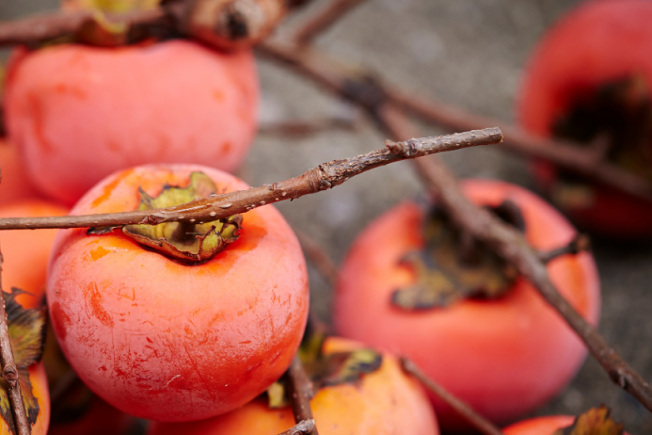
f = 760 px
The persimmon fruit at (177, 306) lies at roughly 162 mm from the camera.
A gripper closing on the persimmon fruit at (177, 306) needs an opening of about 58 mm.
